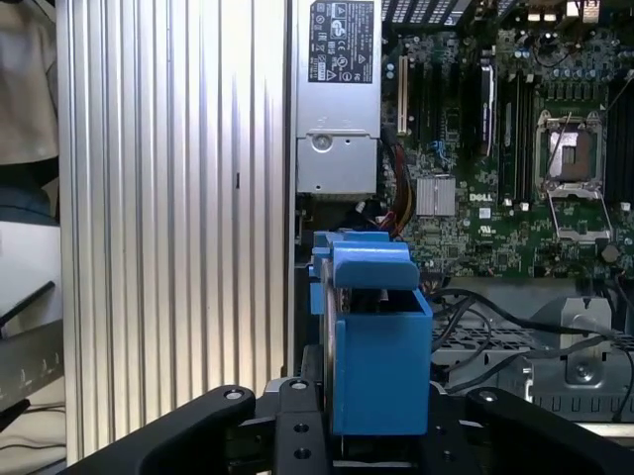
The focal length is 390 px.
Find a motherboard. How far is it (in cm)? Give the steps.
Pixel: (505, 121)
Endpoints: (507, 30), (507, 276)
Apparent span = 276 - 30 = 246 px
Real span ~ 28.3 cm
Distance from the camera = focal length * real span / apparent span = 390 * 28.3 / 246 = 44.9 cm
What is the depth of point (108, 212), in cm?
48.2
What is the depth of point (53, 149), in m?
0.638
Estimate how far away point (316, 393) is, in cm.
10.9
